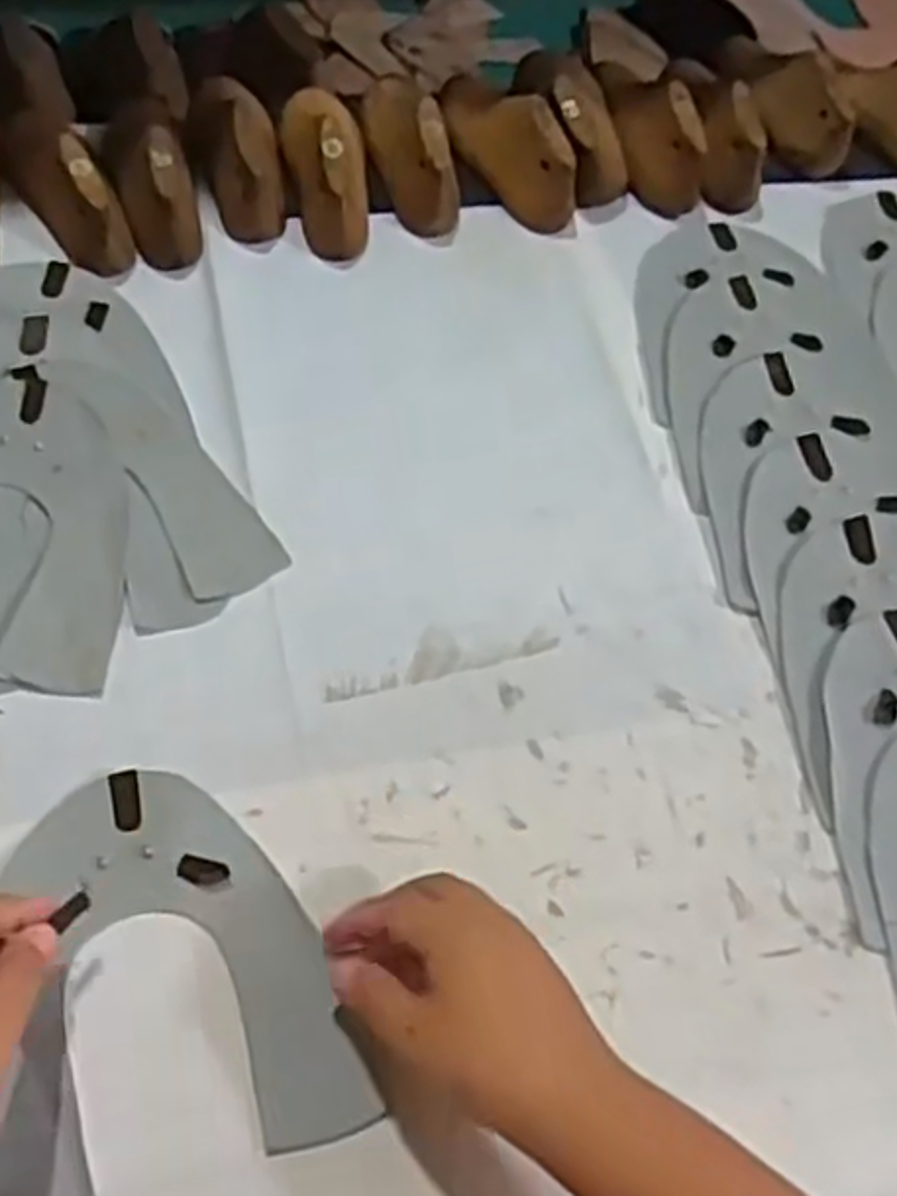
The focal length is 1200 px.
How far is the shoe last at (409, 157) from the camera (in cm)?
75.9
